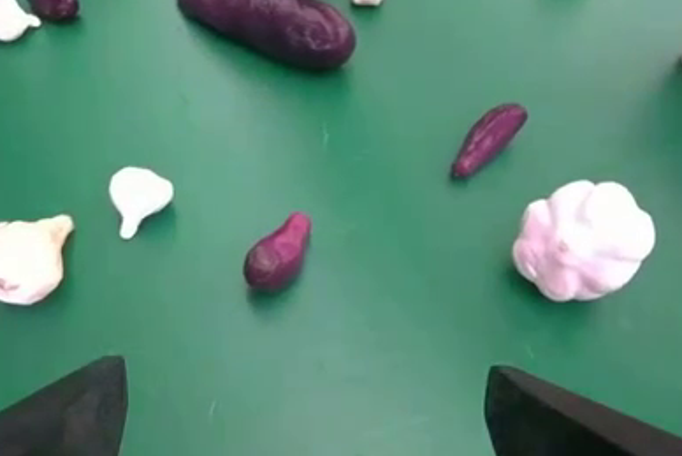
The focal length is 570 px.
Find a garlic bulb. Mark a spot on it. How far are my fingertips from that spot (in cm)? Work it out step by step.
Where the fingertips would meet: at (314, 381), depth ≈ 10.9 cm
Garlic bulb: at (586, 236), depth ≈ 26.0 cm
Ahead = object depth − fingertip depth = 26.0 − 10.9 = 15.1 cm
Right of the fingertips ≈ 14.0 cm
Down from the fingertips ≈ -4.0 cm
Straight-line distance = √(ahead² + right² + down²) = √(15.1² + 14.0² + (-4.0)²) = 21.0 cm
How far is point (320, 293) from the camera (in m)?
0.306
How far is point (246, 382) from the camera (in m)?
0.282
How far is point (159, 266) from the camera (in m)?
0.323
